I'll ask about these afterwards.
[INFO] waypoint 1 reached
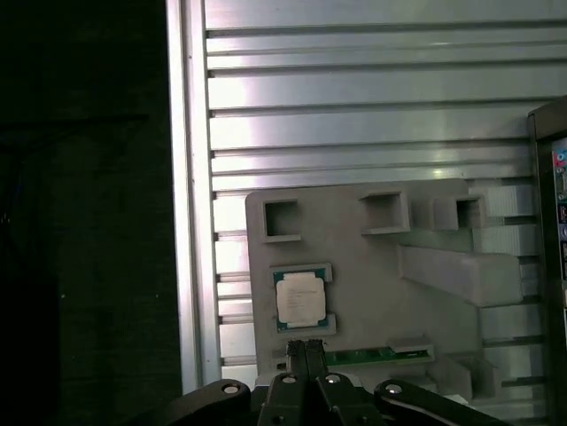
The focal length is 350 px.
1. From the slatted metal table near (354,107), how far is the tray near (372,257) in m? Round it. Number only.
0.15
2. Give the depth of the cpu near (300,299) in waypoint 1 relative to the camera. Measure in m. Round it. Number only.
0.32
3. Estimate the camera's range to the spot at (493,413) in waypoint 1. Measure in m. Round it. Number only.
0.34
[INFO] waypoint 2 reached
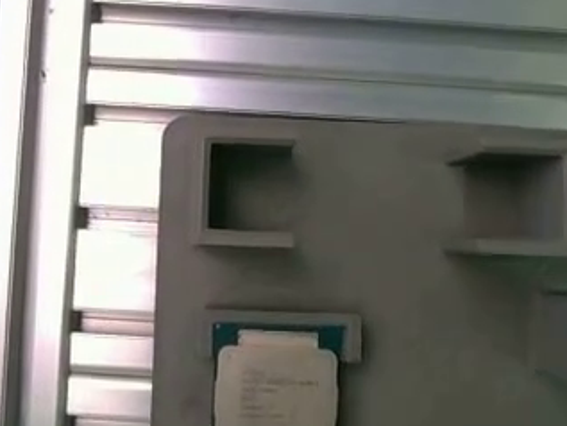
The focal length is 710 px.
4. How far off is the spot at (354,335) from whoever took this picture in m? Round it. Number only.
0.26
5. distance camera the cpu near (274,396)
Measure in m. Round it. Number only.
0.25
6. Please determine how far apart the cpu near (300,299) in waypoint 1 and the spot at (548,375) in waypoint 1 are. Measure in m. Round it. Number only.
0.25
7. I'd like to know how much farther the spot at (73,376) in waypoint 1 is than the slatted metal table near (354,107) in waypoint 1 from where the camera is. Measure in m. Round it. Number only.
0.79
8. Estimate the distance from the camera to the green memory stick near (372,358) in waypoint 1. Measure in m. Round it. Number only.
0.31
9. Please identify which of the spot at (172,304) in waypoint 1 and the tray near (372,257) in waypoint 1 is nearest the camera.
tray near (372,257) in waypoint 1
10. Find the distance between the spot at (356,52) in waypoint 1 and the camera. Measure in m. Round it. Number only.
0.35
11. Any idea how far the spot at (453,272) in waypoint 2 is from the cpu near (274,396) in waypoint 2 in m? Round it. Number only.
0.08
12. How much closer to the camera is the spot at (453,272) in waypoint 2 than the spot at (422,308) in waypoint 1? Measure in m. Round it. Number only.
0.06
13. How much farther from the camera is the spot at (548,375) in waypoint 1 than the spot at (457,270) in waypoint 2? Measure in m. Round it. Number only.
0.06
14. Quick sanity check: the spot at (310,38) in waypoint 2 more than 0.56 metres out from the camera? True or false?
False.
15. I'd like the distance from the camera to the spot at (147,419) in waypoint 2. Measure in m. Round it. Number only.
0.27
